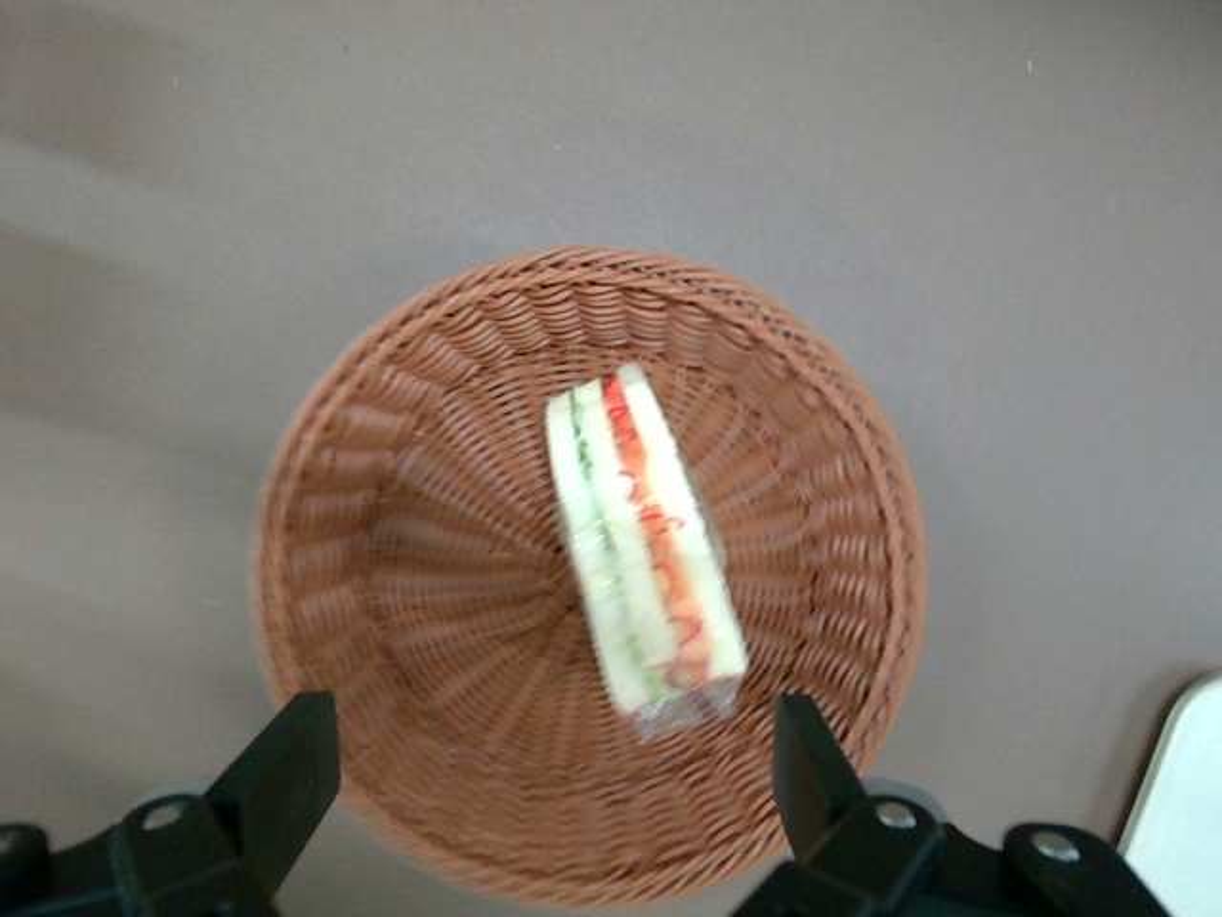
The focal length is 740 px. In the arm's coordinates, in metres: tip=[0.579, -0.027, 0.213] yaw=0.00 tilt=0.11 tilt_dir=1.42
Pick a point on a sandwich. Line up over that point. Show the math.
Sandwich: pixel (642, 554)
Going straight down, the gripper lands at: (576, 596)
Gap right in the image ≈ 0.024 m
Gap up in the image ≈ 0.015 m
Image right, in the arm's axes = (cos(yaw), sin(yaw)) = (cos(0.00), sin(0.00)) = (1.000, 0.000)
Image up, in the arm's axes = (-sin(yaw), cos(yaw)) = (0.000, 1.000)
Move = gap right * image right + gap up * image up = 0.024 * (1.000, 0.000) + 0.015 * (0.000, 1.000) = (0.024, 0.015) m
Goal = tip + move = (0.579, -0.027) + (0.024, 0.015) = (0.603, -0.012) m
Distance to move = sqrt(0.024^2 + 0.015^2) = 0.028 m
Lined up before the move (within 0.02 m)? 0.028 >= 0.02, so no
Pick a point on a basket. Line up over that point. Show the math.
Basket: pixel (382, 574)
Going straight down, the gripper lands at: (576, 596)
Gap right in the image ≈ -0.098 m
Gap up in the image ≈ -0.009 m (measured parallel to the ground, though from here the point appears above the landing spot)
Image right, in the arm's axes = (cos(yaw), sin(yaw)) = (cos(0.00), sin(0.00)) = (1.000, 0.000)
Image up, in the arm's axes = (-sin(yaw), cos(yaw)) = (0.000, 1.000)
Move = gap right * image right + gap up * image up = -0.098 * (1.000, 0.000) + (-0.009) * (0.000, 1.000) = (-0.098, -0.009) m
Goal = tip + move = (0.579, -0.027) + (-0.098, -0.009) = (0.481, -0.036) m
Distance to move = sqrt((-0.098)^2 + (-0.009)^2) = 0.098 m
Lined up before the move (within 0.02 m)? 0.098 >= 0.02, so no
